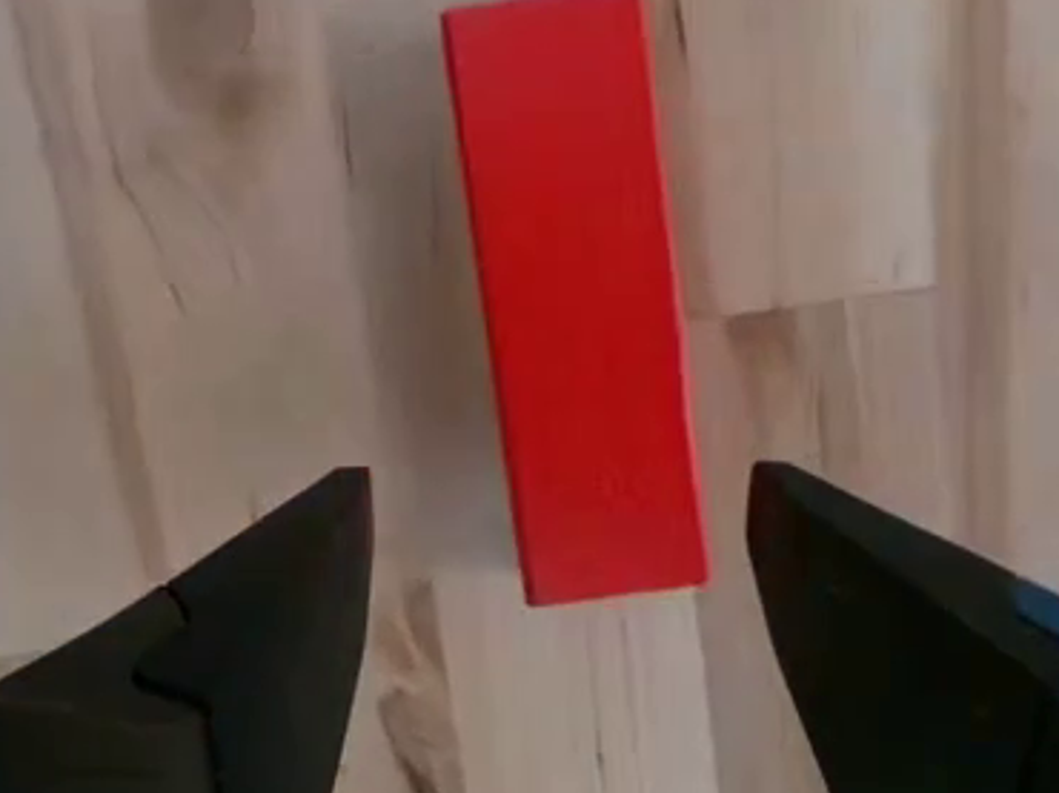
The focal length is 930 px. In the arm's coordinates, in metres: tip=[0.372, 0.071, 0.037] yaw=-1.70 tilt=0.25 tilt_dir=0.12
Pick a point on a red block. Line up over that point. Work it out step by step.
Red block: pixel (545, 52)
Going straight down, the gripper lands at: (569, 448)
Gap right in the picture ≈ -0.004 m
Gap up in the picture ≈ 0.056 m
Picture right, in the arm's axes = (cos(yaw), sin(yaw)) = (cos(-1.70), sin(-1.70)) = (-0.129, -0.992)
Picture up, in the arm's axes = (-sin(yaw), cos(yaw)) = (0.992, -0.129)
Move = gap right * picture right + gap up * picture up = -0.004 * (-0.129, -0.992) + 0.056 * (0.992, -0.129) = (0.056, -0.003) m
New position = tip + move = (0.372, 0.071) + (0.056, -0.003) = (0.428, 0.068) m
Distance to move = sqrt(0.056^2 + (-0.003)^2) = 0.056 m
Lined up before the move (within 0.02 m)? 0.056 >= 0.02, so no
